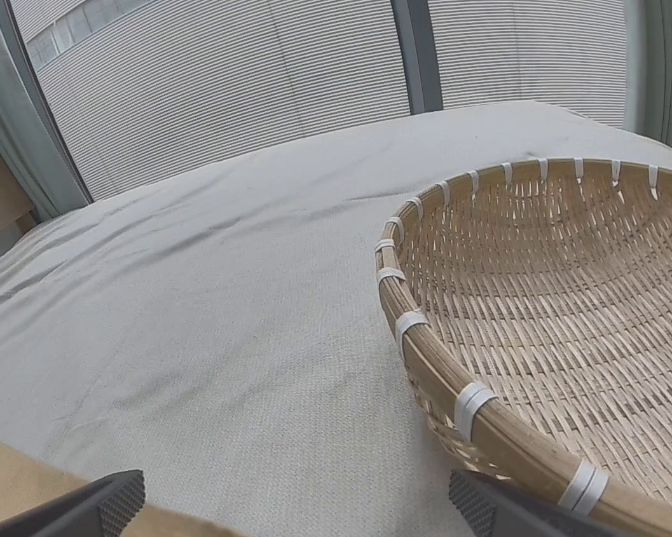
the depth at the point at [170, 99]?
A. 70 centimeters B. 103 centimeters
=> B
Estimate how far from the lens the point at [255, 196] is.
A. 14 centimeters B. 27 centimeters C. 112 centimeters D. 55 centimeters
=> D
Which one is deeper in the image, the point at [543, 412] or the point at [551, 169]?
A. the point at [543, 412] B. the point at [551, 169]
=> B
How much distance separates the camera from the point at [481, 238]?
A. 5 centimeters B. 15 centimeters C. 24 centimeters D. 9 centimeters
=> C
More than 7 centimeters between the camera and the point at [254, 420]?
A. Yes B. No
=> A
